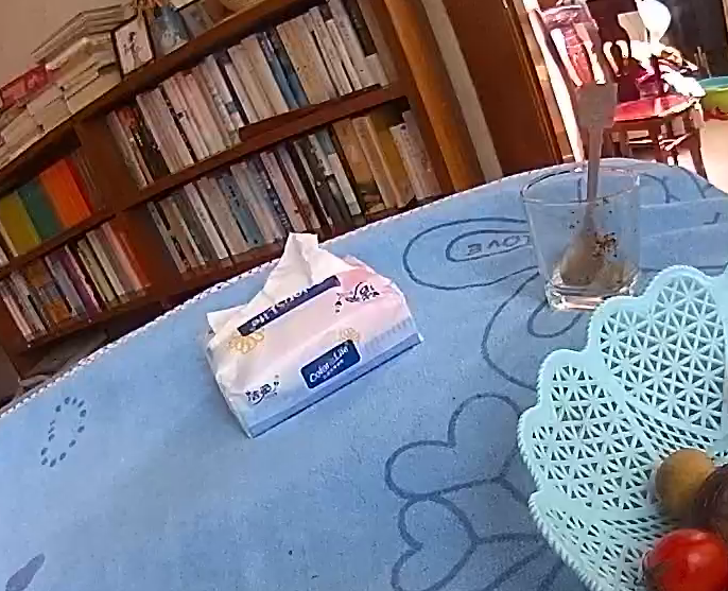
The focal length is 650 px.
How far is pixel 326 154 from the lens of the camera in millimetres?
1404

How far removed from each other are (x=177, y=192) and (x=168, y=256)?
0.625ft

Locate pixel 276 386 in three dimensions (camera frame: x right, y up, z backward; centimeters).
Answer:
(-5.3, -5.3, -38.6)

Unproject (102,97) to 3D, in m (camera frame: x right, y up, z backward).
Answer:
(-0.623, 0.497, -1.434)

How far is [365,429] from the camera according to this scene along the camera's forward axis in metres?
0.35

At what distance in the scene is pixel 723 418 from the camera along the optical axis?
25.3cm

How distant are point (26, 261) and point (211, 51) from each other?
3.081 ft

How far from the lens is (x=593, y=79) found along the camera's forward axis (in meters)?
2.77

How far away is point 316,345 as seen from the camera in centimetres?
39.4

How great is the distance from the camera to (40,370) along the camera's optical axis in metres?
2.01

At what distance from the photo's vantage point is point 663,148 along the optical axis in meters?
2.56

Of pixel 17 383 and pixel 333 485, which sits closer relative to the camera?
pixel 333 485

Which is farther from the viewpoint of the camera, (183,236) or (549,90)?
(183,236)

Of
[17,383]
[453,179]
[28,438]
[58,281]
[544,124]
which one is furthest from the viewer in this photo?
[17,383]

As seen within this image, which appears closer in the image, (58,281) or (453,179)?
(453,179)

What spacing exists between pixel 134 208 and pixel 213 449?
136.0 cm

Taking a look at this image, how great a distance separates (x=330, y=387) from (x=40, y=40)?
167.0 centimetres

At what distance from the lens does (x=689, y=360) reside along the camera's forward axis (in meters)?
0.27

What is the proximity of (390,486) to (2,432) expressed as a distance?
16.47 inches

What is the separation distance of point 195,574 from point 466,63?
4.266ft

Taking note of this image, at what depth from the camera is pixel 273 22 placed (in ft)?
4.30

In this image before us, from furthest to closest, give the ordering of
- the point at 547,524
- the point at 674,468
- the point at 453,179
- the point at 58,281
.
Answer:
the point at 58,281
the point at 453,179
the point at 674,468
the point at 547,524

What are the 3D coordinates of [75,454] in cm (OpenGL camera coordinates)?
(-22.9, -11.4, -46.8)
